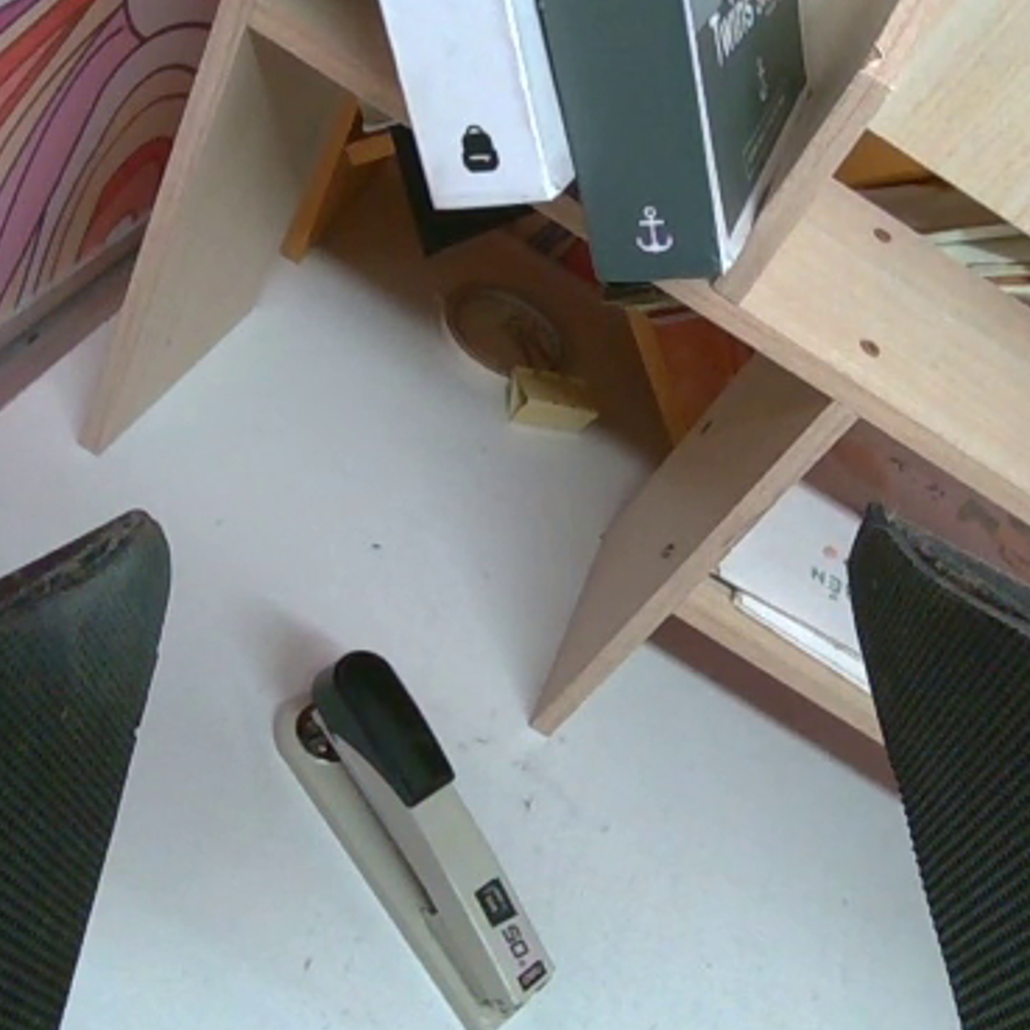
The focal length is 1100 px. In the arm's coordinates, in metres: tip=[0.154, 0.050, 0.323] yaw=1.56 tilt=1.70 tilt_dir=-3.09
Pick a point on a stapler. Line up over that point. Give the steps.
Stapler: at (361, 746)
Going straight down, the gripper lands: below the image
Gap right in the image: about 0.067 m
Gap up in the image: about 0.128 m
Image right, in the arm's axes = (cos(yaw), sin(yaw)) = (cos(1.56), sin(1.56)) = (0.011, 1.000)
Image up, in the arm's axes = (-sin(yaw), cos(yaw)) = (-1.000, 0.011)
Move = gap right * image right + gap up * image up = 0.067 * (0.011, 1.000) + 0.128 * (-1.000, 0.011) = (-0.127, 0.068) m
New position = tip + move = (0.154, 0.050) + (-0.127, 0.068) = (0.027, 0.118) m
Distance to move = sqrt((-0.127)^2 + 0.068^2) = 0.144 m
Already lined up (within 0.02 m)? 0.144 >= 0.02, so no
